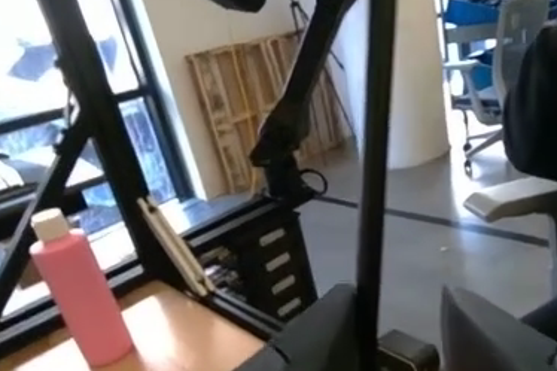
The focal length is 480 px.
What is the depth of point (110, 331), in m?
0.493
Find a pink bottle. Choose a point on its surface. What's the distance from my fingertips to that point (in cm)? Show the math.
Where the fingertips would meet: pixel (396, 305), depth ≈ 11.0 cm
Pink bottle: pixel (64, 258), depth ≈ 45.0 cm
Forward = object depth - fingertip depth = 45.0 - 11.0 = 34.0 cm
Right of the fingertips ≈ -28.0 cm
Down from the fingertips ≈ 1.6 cm
Total distance = √(forward² + right² + down²) = √(34.0² + (-28.0)² + 1.6²) = 44.1 cm
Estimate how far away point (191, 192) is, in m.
3.606
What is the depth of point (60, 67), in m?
0.539
